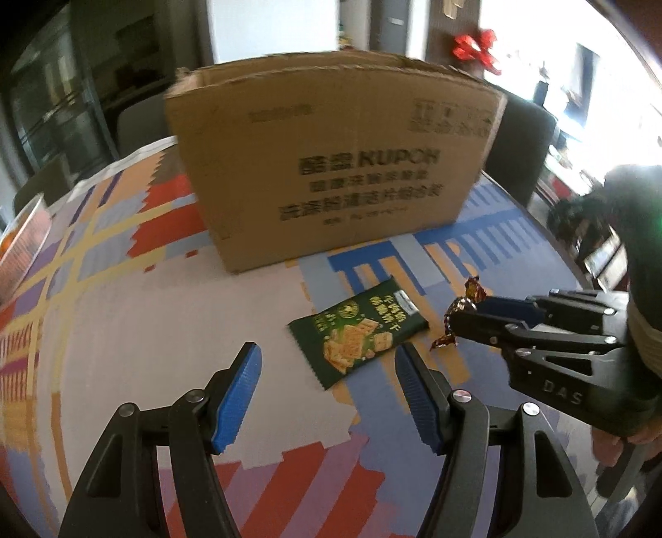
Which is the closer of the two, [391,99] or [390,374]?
[391,99]

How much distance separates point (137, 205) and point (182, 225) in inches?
4.94

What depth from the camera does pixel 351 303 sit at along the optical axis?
0.178 m

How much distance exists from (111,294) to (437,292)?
12.36 inches

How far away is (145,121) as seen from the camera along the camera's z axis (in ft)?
1.476

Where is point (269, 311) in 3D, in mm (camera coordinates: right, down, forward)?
(-43, 22, 187)

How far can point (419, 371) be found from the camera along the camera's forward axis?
0.089m

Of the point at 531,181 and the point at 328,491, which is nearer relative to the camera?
the point at 328,491

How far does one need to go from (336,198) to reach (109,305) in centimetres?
24.0

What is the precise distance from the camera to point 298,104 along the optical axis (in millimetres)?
107

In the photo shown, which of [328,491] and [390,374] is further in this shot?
[390,374]

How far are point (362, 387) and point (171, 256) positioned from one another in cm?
21.2

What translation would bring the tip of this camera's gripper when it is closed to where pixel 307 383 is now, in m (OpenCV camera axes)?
(-0.013, 0.031, 0.026)

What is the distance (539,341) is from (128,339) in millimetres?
286

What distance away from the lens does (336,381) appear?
0.504 ft

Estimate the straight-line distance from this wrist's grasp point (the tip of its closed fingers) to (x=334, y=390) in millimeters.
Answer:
42

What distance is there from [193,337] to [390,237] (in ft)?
0.626

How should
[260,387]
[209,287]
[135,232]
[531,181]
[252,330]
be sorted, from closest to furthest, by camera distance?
1. [260,387]
2. [252,330]
3. [209,287]
4. [135,232]
5. [531,181]

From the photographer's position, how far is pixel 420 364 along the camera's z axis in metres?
0.093

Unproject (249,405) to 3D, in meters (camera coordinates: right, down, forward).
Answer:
(-0.051, 0.081, 0.146)

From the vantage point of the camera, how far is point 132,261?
0.714 ft

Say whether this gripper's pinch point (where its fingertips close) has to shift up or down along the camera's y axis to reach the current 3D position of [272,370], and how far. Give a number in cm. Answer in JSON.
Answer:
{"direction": "down", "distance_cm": 2.5}

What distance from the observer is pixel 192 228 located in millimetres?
241

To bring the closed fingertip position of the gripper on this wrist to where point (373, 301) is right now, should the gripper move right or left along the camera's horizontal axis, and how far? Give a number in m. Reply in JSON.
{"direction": "right", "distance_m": 0.032}

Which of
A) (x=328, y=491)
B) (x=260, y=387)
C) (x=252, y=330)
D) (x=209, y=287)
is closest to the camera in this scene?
(x=328, y=491)

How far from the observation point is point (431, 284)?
7.88 inches

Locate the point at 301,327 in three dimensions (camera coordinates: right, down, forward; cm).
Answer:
(-1.8, 3.2, 17.5)
